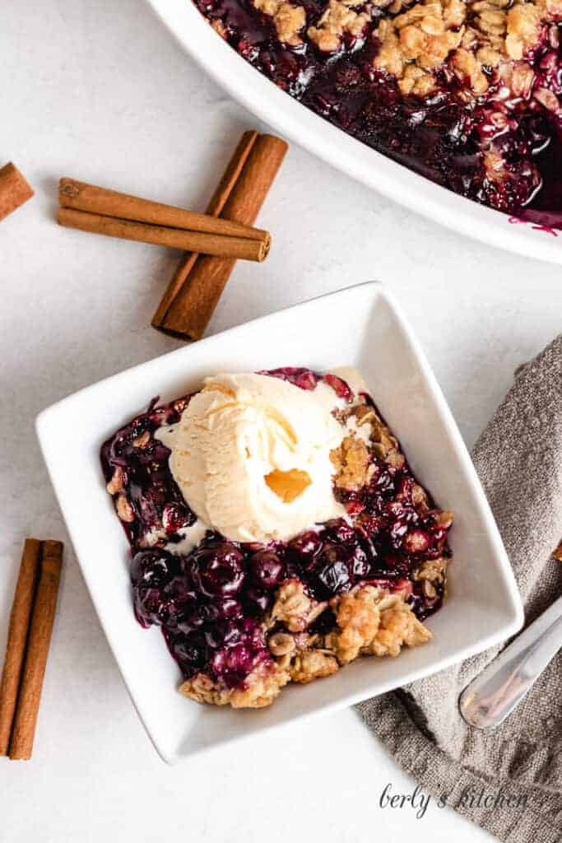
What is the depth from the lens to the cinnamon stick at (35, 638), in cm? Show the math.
Opposite edges: (55, 540), (18, 760)
Real size across the view ≈ 7.7 cm
Size in pixels = √((55 - 18)² + (760 - 540)²) = 223 px
Focal length ≈ 1880 px
Distance from the camera = focal length × real size / size in pixels = 1880 × 7.7 / 223 = 64.9 cm
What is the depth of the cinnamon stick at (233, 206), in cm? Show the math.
Opposite edges: (266, 134), (173, 337)
Real size across the view ≈ 7.9 cm
Size in pixels = √((266 - 173)² + (337 - 134)²) = 223 px
Distance from the camera = focal length × real size / size in pixels = 1880 × 7.9 / 223 = 66.6 cm
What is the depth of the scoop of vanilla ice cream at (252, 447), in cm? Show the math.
Opposite edges: (157, 434), (344, 434)
Real size across the view ≈ 6.1 cm
Size in pixels = 344 - 157 = 187 px
Distance from the camera = focal length × real size / size in pixels = 1880 × 6.1 / 187 = 61.3 cm
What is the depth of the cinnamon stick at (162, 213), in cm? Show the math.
Opposite edges: (57, 189), (266, 242)
Real size across the view ≈ 7.5 cm
Size in pixels = √((266 - 57)² + (242 - 189)²) = 216 px
Distance from the camera = focal length × real size / size in pixels = 1880 × 7.5 / 216 = 65.3 cm
